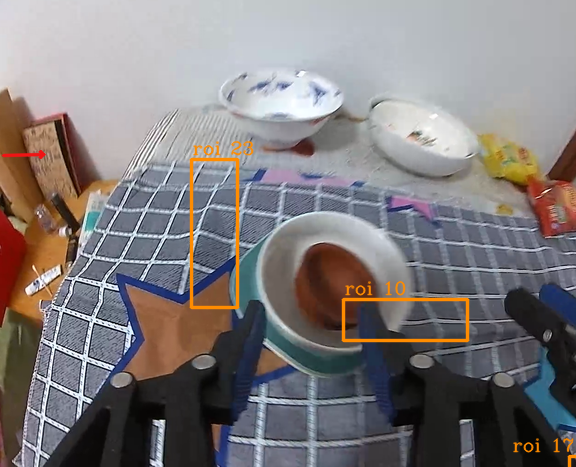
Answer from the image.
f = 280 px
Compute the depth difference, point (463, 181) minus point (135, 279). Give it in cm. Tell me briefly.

That's about 17.5 centimetres.

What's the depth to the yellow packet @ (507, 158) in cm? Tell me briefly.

Close to 40.3 centimetres.

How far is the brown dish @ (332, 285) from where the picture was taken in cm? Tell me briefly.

23.4 centimetres.

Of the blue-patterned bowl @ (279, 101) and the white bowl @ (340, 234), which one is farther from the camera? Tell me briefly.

The blue-patterned bowl, I'd say.

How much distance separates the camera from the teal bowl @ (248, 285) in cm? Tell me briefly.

That's 23.3 centimetres.

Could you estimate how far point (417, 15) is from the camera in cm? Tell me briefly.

Depth: 33.6 centimetres.

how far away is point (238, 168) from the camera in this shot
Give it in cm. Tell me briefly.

Roughly 37.6 centimetres.

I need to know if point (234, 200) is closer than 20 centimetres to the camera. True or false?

false

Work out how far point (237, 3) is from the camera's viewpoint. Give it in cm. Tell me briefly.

About 34.4 centimetres from the camera.

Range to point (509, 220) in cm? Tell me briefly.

It's about 36.0 centimetres away.

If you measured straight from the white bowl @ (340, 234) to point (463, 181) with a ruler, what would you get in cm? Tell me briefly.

Looks like 32.2 centimetres.

